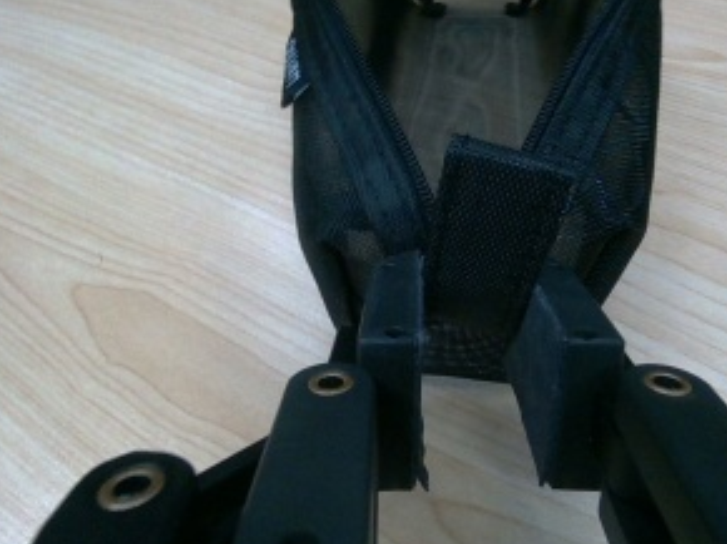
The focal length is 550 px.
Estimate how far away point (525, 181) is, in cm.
7.4
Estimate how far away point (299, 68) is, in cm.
10.6
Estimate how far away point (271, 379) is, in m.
0.151
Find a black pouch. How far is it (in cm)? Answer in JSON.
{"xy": [475, 106], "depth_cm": 21.6}
